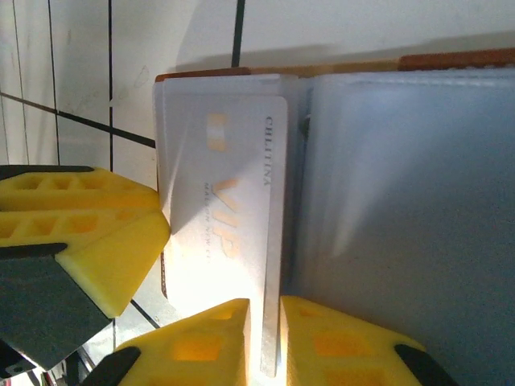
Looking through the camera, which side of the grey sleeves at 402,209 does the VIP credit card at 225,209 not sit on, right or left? Right
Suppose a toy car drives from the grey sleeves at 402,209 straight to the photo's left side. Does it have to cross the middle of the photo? Yes
